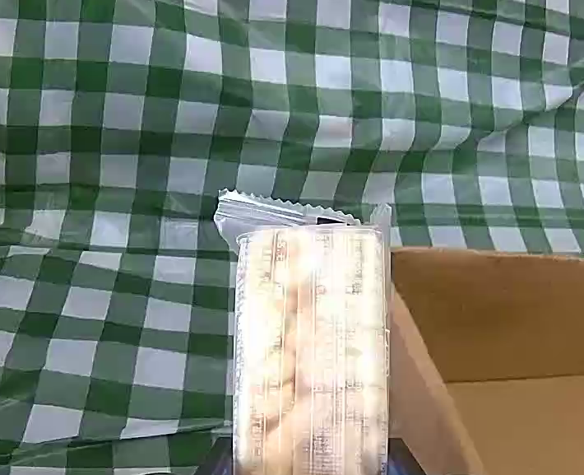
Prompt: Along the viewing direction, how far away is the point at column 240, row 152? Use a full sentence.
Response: The camera sees the point at column 240, row 152 at a depth of 0.537 m.

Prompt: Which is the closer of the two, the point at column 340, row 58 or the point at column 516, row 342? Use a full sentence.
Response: Between the point at column 340, row 58 and the point at column 516, row 342, the one that comes first in depth is the point at column 516, row 342.

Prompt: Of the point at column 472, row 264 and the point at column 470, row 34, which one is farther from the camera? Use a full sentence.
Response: Of the point at column 470, row 34 and the point at column 472, row 264, the one with the larger depth is the point at column 470, row 34.

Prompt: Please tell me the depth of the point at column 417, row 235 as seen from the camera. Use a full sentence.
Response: Looking through the camera, the point at column 417, row 235 is about 0.572 m away.

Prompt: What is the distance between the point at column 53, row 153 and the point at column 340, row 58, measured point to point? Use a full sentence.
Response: The 3D distance between the point at column 53, row 153 and the point at column 340, row 58 comes to 0.271 m.

